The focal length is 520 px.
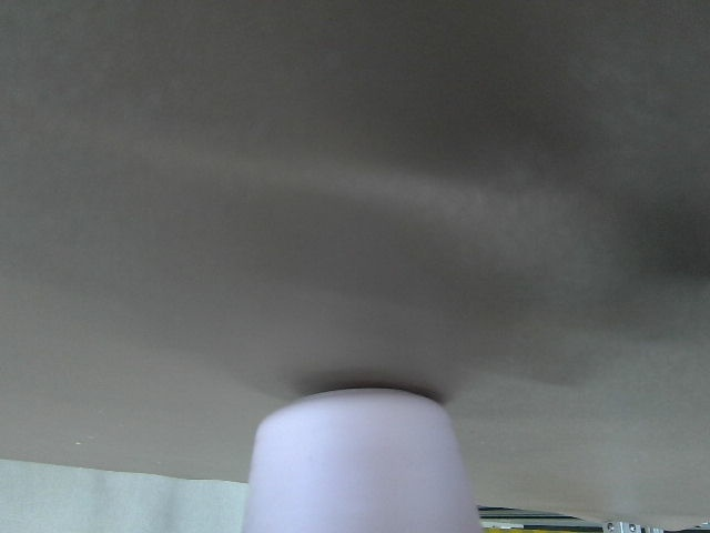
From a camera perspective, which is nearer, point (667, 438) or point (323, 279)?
point (323, 279)

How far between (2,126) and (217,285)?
0.039 metres

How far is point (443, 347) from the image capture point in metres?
0.105

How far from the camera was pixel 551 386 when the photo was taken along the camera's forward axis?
0.127 m

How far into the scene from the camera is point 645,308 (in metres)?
0.081

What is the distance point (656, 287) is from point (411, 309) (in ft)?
0.121

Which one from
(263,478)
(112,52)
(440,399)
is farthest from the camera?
(440,399)

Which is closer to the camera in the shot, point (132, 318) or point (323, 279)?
point (323, 279)

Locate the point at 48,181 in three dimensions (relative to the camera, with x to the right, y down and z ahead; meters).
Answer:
(-0.036, -0.010, 0.061)

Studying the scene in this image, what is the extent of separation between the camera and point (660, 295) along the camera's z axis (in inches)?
3.02

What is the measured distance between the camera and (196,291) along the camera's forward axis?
0.289 ft

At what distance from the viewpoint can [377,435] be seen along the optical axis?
112 millimetres

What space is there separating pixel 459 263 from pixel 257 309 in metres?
0.040

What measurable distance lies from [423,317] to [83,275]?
58 millimetres

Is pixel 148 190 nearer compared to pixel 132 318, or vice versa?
pixel 148 190

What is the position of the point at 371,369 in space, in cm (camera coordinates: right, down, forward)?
(0.4, 2.4, 12.4)

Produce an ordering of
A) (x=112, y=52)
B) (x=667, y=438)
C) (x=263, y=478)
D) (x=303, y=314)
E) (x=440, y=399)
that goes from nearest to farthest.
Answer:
(x=112, y=52) < (x=303, y=314) < (x=263, y=478) < (x=440, y=399) < (x=667, y=438)

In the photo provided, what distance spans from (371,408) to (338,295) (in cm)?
4.3

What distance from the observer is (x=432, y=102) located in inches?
1.80

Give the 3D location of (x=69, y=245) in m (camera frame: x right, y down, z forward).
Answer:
(-0.042, -0.003, 0.076)

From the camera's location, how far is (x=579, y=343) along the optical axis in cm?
9.8

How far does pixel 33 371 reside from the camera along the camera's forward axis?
15.2 cm

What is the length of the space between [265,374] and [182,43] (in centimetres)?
10.4
